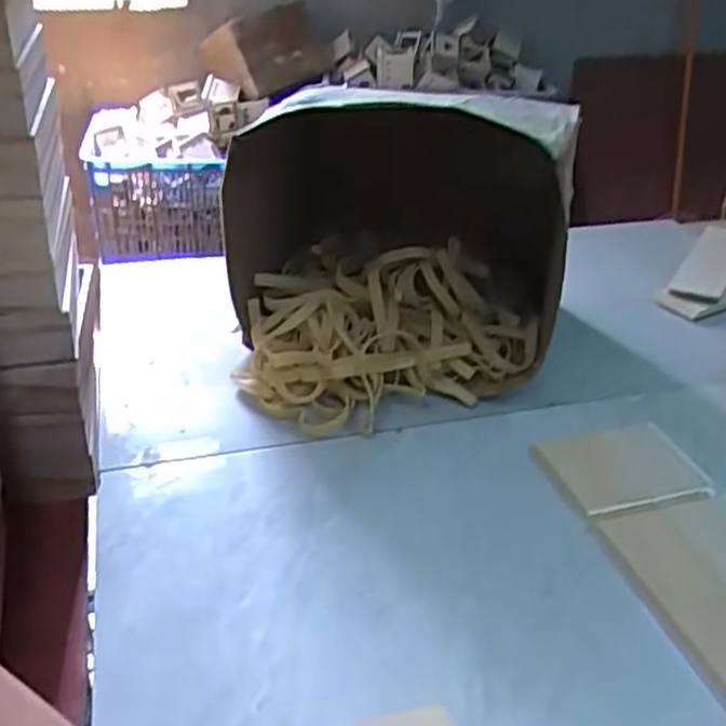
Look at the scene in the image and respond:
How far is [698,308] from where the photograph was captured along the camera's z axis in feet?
2.858

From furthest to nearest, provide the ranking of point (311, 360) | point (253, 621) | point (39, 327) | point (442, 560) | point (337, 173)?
point (39, 327)
point (337, 173)
point (311, 360)
point (442, 560)
point (253, 621)

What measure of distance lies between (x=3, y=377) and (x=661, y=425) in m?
0.673

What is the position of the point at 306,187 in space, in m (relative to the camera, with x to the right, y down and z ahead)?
(-0.055, -0.171, 0.758)

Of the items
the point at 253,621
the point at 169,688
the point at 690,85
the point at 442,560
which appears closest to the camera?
the point at 169,688

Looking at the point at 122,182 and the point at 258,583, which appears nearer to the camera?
the point at 258,583

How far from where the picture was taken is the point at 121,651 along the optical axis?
0.468 metres

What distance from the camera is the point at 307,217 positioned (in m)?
0.802

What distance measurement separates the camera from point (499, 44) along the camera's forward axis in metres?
2.088

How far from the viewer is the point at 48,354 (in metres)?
0.843

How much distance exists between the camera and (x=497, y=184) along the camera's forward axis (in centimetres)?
80.5

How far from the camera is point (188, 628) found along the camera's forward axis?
480 millimetres

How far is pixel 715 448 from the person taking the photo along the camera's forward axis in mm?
649

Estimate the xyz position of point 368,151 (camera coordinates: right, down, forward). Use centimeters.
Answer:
(0.5, -19.2, 70.7)

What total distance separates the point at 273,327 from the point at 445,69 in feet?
4.859

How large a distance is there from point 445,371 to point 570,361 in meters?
0.134

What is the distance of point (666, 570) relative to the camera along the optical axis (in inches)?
21.16

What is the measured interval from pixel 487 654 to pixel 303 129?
1.458 ft

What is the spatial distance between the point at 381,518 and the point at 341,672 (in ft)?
0.454

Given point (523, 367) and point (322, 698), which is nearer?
point (322, 698)

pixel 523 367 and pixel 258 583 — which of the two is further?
pixel 523 367

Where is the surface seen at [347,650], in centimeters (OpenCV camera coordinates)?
(-1.0, 17.7, 47.8)

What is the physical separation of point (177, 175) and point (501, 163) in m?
1.329
